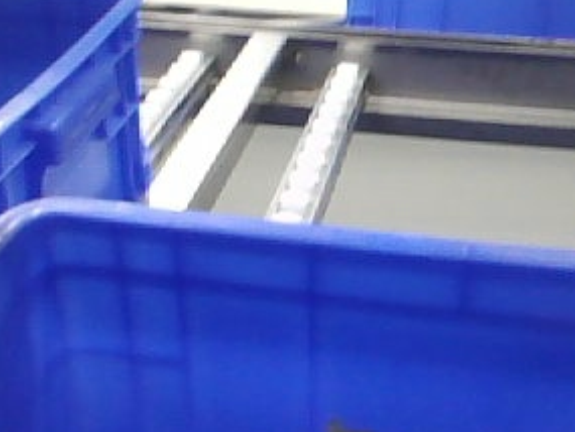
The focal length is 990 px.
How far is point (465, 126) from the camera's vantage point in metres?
1.086

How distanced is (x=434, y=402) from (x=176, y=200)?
36.7 cm

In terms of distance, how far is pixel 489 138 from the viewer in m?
1.083

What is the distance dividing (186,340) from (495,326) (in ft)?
0.493

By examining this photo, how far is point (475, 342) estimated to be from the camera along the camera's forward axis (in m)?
0.453

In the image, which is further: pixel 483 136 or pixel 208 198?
pixel 483 136

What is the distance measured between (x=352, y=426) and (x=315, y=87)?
0.682m

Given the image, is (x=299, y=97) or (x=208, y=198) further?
(x=299, y=97)

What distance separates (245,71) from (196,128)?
5.63 inches

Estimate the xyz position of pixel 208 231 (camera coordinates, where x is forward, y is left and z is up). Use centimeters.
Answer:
(45.5, 3.6, -0.7)

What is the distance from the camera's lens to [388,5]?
4.826 ft

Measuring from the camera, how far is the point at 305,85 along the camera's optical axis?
1134mm

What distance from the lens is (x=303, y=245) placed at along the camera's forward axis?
447 millimetres

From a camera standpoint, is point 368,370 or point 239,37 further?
point 239,37

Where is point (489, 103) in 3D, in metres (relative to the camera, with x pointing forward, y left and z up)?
(1.101, -0.224, 0.124)

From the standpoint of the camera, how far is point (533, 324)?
1.448 ft

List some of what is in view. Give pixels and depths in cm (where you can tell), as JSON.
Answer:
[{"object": "blue box", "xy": [477, 267], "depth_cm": 43.3}, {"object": "roller conveyor", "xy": [477, 166]}]

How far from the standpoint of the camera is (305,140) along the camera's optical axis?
940 millimetres
